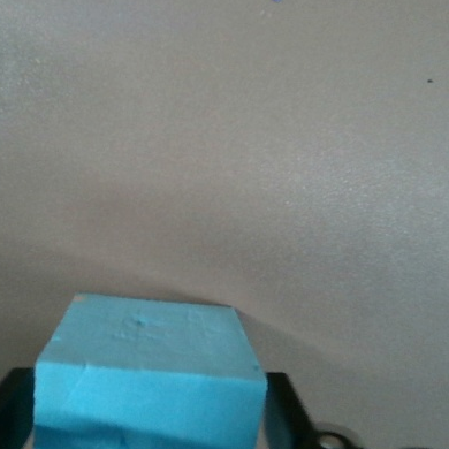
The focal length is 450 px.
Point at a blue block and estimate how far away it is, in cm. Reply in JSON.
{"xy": [152, 387], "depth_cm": 11.8}
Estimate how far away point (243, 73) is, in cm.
16.1
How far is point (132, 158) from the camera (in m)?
0.164
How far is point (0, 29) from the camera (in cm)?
15.4
